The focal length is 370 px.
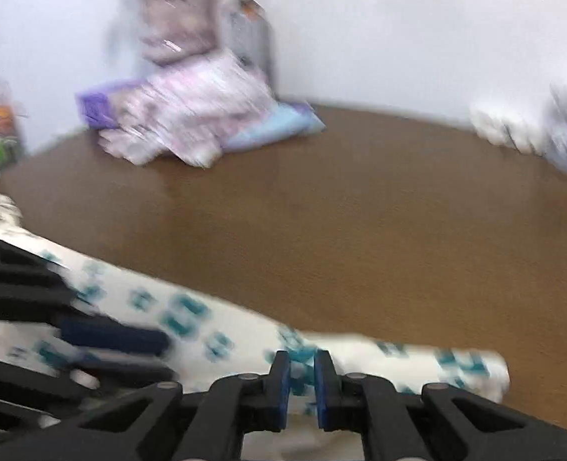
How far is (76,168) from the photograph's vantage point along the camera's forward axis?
491mm

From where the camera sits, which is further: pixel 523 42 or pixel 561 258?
pixel 523 42

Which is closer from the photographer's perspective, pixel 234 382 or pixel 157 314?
pixel 234 382

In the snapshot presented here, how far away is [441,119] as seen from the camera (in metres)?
0.532

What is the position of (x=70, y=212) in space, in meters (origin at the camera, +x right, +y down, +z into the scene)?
(-0.244, -0.026, 0.378)

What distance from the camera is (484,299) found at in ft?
0.725

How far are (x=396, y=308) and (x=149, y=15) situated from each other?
0.659 meters

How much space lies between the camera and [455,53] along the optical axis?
468 mm

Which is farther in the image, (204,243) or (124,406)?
(204,243)

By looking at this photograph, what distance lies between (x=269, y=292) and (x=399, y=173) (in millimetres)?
215

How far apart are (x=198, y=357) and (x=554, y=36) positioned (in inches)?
22.38

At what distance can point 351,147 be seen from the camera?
447 millimetres

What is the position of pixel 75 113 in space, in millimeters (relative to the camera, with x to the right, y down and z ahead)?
(-742, -435, 1142)

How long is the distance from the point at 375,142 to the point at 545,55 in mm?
293

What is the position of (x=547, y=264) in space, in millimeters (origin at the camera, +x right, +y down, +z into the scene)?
(209, 22, 242)

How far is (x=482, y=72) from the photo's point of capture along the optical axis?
458mm

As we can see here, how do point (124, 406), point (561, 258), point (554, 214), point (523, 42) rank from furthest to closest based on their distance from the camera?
point (523, 42), point (554, 214), point (561, 258), point (124, 406)

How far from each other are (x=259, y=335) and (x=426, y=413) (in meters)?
0.133

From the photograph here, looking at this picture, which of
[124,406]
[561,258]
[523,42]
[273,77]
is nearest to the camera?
[124,406]

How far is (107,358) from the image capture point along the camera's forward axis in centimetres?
16.8

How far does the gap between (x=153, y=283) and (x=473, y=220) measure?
266mm

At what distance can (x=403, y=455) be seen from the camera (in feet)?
0.181

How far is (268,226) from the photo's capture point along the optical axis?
1.024 feet
